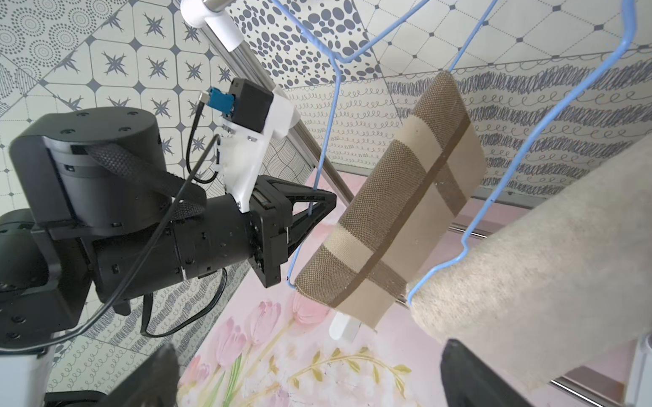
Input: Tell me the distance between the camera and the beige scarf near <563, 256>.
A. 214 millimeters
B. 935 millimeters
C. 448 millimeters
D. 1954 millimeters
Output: A. 214 millimeters
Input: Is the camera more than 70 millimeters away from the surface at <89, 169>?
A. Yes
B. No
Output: A. Yes
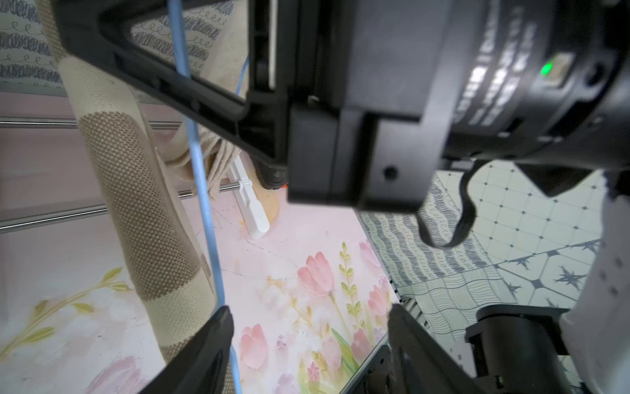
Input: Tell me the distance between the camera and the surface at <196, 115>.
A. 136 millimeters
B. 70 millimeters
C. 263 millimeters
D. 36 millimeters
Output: B. 70 millimeters
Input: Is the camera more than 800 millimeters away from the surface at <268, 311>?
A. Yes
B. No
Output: B. No
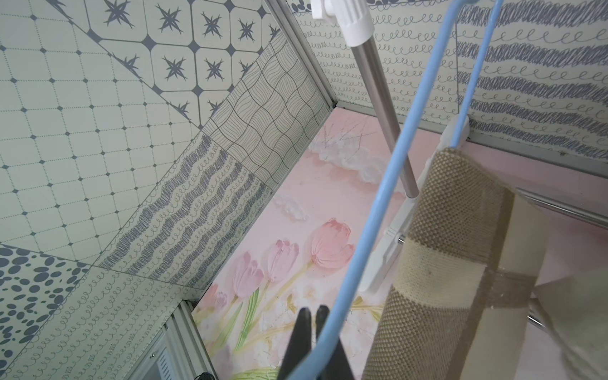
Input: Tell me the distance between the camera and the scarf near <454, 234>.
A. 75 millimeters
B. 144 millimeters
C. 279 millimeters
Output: B. 144 millimeters
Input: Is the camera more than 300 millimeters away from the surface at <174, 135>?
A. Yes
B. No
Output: A. Yes
